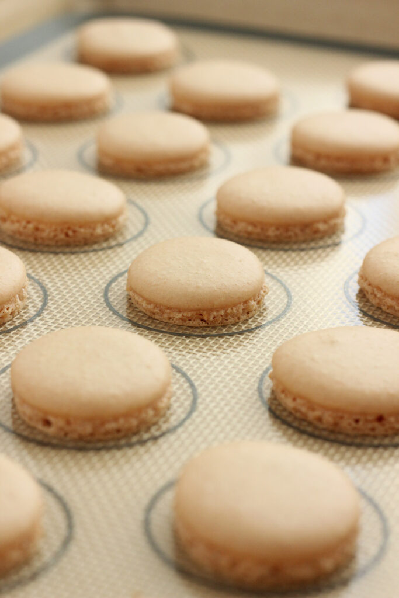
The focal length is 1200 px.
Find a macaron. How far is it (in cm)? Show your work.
Location: (266, 515)
Edge pixels: (176, 502), (357, 527)
Apparent size = √((357 - 176)² + (527 - 502)²) = 183 px
True size ≈ 3.8 cm
Depth = focal length · true size / apparent size = 1200 · 3.8 / 183 = 24.9 cm
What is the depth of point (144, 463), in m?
0.276
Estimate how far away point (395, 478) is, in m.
0.274
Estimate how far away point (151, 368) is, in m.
0.292
